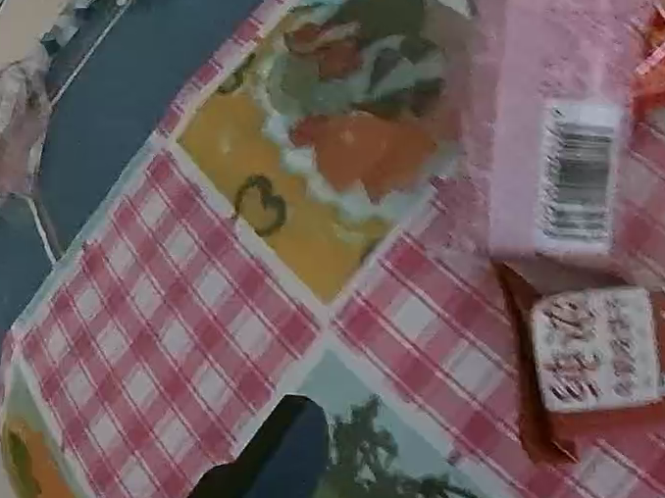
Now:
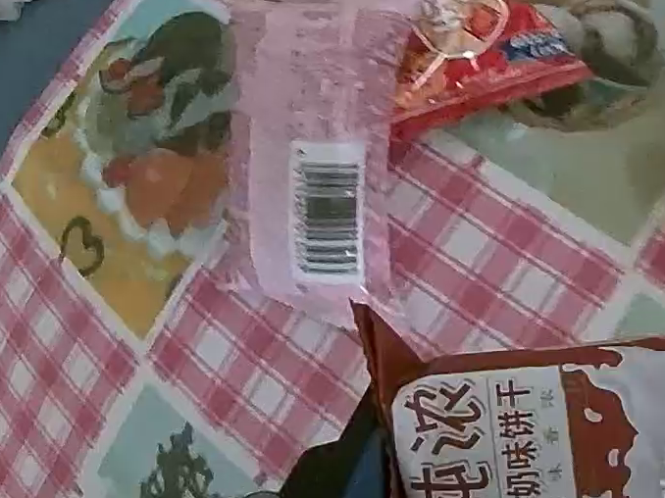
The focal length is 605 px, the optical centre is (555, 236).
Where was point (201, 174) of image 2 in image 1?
[405, 139]
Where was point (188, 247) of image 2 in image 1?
[389, 212]
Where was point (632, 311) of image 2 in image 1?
out of view
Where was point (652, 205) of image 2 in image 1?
out of view
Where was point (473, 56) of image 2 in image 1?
out of view
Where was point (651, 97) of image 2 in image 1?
out of view
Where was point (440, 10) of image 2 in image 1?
out of view
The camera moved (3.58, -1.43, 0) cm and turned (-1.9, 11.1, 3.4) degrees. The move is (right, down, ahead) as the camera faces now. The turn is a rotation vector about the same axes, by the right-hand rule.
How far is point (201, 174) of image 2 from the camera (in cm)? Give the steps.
Same point in image 1: (405, 139)
Lens distortion: too large to triangulate
Depth by eye ~ 19.5 cm
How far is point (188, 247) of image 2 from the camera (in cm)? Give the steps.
Same point in image 1: (389, 212)
Lens distortion: too large to triangulate
Depth by eye ~ 18.8 cm
